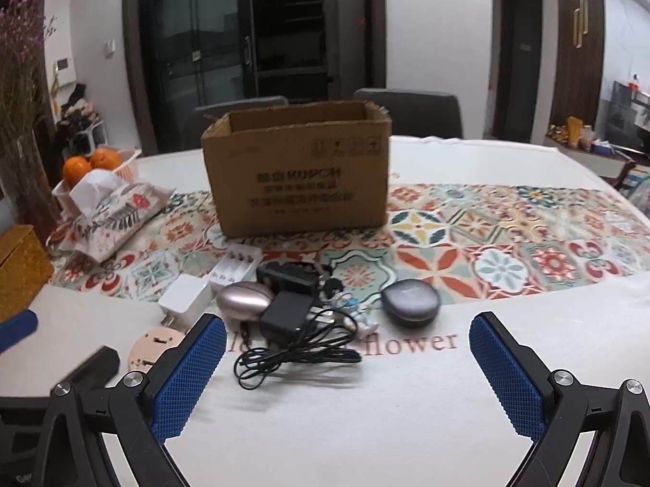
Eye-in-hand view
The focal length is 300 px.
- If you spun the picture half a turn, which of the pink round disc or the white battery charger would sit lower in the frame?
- the white battery charger
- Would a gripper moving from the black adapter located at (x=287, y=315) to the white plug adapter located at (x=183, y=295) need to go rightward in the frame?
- no
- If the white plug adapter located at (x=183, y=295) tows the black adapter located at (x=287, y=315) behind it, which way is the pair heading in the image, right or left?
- left
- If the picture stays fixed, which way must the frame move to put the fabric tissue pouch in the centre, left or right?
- left
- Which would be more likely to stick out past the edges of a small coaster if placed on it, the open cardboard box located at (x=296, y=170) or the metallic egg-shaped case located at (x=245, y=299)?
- the open cardboard box
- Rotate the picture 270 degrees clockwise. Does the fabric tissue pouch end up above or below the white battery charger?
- below
